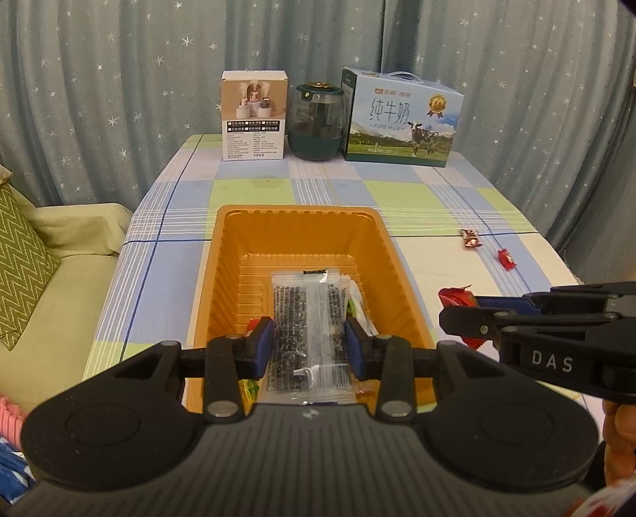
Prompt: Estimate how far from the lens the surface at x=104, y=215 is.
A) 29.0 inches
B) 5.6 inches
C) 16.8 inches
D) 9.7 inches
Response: A

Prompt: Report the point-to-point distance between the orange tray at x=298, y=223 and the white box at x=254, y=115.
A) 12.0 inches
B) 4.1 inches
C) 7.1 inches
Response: A

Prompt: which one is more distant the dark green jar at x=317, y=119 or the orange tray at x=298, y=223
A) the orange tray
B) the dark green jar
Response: B

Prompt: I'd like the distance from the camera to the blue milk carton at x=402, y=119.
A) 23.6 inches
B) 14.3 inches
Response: A

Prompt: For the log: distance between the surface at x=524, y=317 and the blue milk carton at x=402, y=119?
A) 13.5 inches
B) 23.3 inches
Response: B

